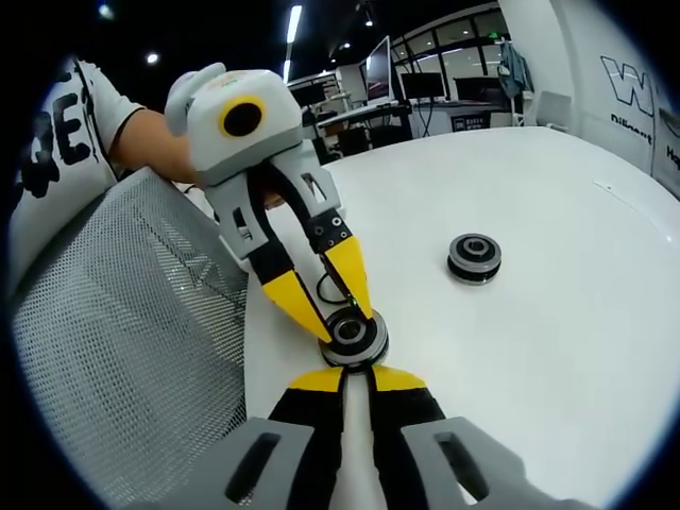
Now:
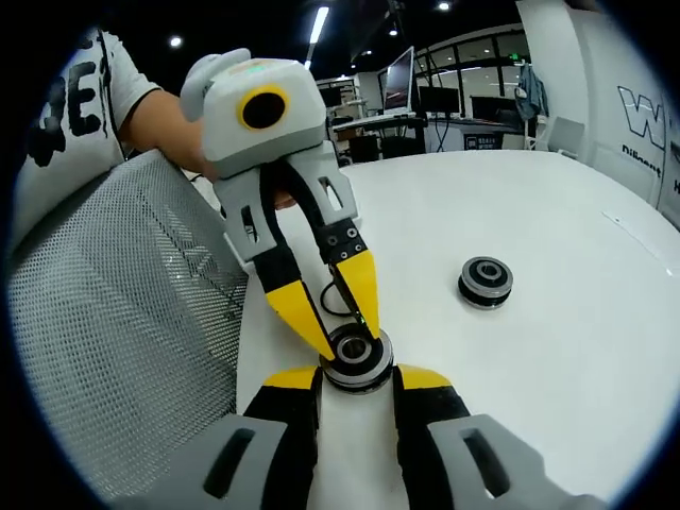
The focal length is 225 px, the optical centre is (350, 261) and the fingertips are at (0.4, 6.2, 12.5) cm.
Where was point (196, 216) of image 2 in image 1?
[192, 226]
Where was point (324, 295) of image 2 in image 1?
[320, 286]
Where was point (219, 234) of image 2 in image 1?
[215, 238]
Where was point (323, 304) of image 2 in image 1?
[319, 294]
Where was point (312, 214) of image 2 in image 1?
[299, 209]
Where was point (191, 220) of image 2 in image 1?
[189, 230]
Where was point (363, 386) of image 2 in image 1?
[360, 365]
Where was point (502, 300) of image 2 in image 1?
[492, 274]
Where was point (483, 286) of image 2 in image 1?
[471, 262]
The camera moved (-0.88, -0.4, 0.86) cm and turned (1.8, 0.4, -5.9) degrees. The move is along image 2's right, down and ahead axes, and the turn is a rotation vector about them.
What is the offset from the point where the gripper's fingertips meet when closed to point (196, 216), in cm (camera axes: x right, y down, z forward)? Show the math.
In image 1: (192, 226)
Lens distortion: too large to triangulate
Depth ≈ 20.2 cm
Right of the camera ≈ -16.9 cm
Down from the camera ≈ -4.9 cm
Offset = (right, down, depth) - fingertips = (-16.9, -4.9, 20.2) - (0.4, 6.2, 12.5) = (-17.3, -11.1, 7.7) cm
Is that point where the fingertips would close? no
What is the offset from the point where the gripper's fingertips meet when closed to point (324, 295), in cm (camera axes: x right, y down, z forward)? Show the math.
In image 1: (320, 286)
Lens distortion: too large to triangulate
Depth ≈ 18.4 cm
Right of the camera = (x - centre x) · depth / focal length = (324 - 350) · 18.4 / 225 = -2.1 cm
Down from the camera = (y - centre y) · depth / focal length = (295 - 261) · 18.4 / 225 = 2.8 cm
Offset = (right, down, depth) - fingertips = (-2.1, 2.8, 18.4) - (0.4, 6.2, 12.5) = (-2.5, -3.4, 5.9) cm
Is that point where the fingertips would close? no
